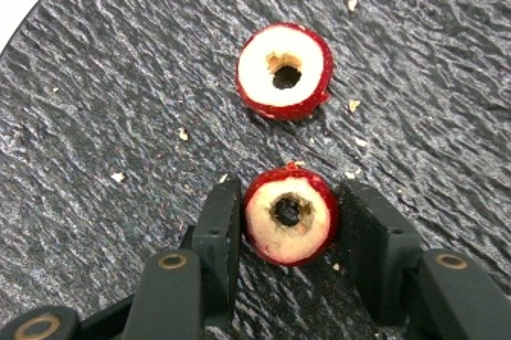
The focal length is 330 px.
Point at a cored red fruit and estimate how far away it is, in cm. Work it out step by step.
Location: (310, 217)
Edges: (273, 171), (309, 261)
Size in the image = sqrt((309 - 273)^2 + (261 - 171)^2) = 97 px
Physical size: about 2.4 cm
Distance = focal length * physical size / size in the image = 330 * 2.4 / 97 = 8.2 cm
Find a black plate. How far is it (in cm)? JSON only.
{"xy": [461, 137], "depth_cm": 10.5}
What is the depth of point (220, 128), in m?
0.120
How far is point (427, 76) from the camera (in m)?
0.108
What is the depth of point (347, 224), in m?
0.090
